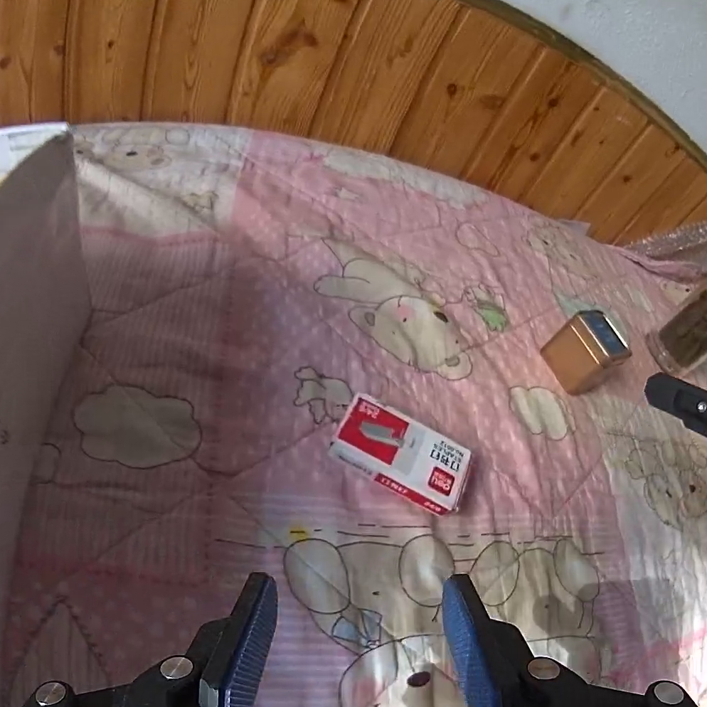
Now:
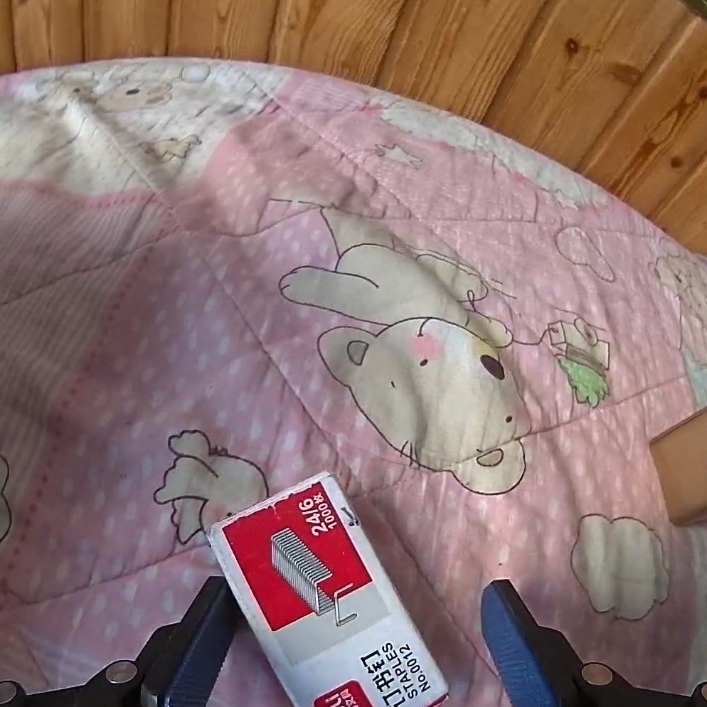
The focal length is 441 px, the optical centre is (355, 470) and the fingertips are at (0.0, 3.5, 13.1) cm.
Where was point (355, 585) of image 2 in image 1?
[407, 428]
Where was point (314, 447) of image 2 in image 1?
[367, 366]
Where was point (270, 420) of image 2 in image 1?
[341, 356]
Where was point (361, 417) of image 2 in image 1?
[384, 350]
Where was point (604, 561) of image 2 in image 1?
[529, 409]
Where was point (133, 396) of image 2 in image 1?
[262, 352]
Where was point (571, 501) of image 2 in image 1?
[501, 379]
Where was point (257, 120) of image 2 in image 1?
[245, 176]
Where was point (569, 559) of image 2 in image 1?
[509, 407]
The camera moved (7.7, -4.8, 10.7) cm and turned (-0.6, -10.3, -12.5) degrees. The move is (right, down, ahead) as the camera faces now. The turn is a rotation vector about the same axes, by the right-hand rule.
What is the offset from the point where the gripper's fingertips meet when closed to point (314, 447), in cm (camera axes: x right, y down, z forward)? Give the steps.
In image 1: (367, 366)
Lens distortion: small
Corrected for the turn = (367, 366) rotated by (0.6, 10.3, 12.5) degrees = (471, 372)
Shift in x = 471 - 314 = 157 px
Pixels from centre = 471 - 355 = 116 px
Depth = (focal length · move right - pixels from centre · move ahead) / shift = (441 · 7.7 - 116 · 10.7) / 157 = (3395.7 - 1241.2) / 157 = 2154.5 / 157 = 13.7 cm
Right of the camera = (x - centre x) · depth / focal length = (314 - 355) · 13.7 / 441 = -1.3 cm
Down from the camera = (y - centre y) · depth / focal length = (447 - 470) · 13.7 / 441 = -0.7 cm
Offset = (right, down, depth) - fingertips = (-1.3, -0.7, 13.7) - (0.0, 3.5, 13.1) = (-1.3, -4.2, 0.6) cm
Is that point where the fingertips would close? no
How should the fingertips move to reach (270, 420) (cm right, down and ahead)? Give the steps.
In image 1: (341, 356)
Lens distortion: small
Corrected for the turn = (341, 356) rotated by (0.6, 10.3, 12.5) degrees = (446, 358)
Shift in x = 446 - 270 = 176 px
Pixels from centre = 446 - 355 = 91 px
Depth = (focal length · move right - pixels from centre · move ahead) / shift = (441 · 7.7 - 91 · 10.7) / 176 = (3395.7 - 973.7) / 176 = 2422 / 176 = 13.8 cm
Right of the camera = (x - centre x) · depth / focal length = (270 - 355) · 13.8 / 441 = -2.7 cm
Down from the camera = (y - centre y) · depth / focal length = (420 - 470) · 13.8 / 441 = -1.6 cm
Offset = (right, down, depth) - fingertips = (-2.7, -1.6, 13.8) - (0.0, 3.5, 13.1) = (-2.7, -5.1, 0.7) cm
Is that point where the fingertips would close? no
